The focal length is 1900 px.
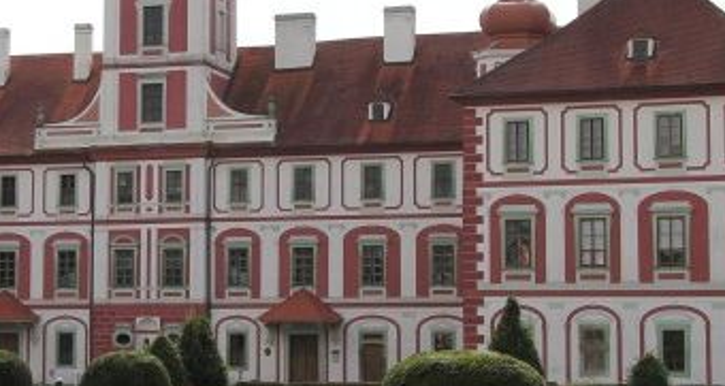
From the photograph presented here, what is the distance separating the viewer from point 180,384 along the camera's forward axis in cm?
4297

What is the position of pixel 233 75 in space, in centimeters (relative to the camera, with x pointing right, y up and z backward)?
(-395, 359, -5817)

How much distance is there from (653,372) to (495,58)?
15.9m

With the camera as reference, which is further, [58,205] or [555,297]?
[58,205]

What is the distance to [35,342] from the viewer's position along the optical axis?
5716 centimetres

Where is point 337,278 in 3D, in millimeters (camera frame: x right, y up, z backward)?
(-710, -2447, -54777)

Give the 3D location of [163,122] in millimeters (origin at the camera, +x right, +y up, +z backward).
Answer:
(-5864, 2072, -55772)

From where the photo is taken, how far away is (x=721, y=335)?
44.8 meters

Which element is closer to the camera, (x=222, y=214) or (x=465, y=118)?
(x=465, y=118)

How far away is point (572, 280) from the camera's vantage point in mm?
45845

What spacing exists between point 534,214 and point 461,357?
820 inches

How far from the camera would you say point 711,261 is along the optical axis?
45.0 m

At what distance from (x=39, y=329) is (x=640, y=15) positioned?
2123cm

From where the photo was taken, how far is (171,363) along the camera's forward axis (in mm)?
43571

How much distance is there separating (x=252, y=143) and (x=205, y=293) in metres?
4.56

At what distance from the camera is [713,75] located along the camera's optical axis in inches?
1772

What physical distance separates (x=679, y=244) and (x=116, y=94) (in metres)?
18.7

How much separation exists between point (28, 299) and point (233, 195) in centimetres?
738

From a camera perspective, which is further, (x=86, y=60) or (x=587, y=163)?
(x=86, y=60)

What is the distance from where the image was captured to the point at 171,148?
55618 mm

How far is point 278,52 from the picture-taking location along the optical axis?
5849 centimetres
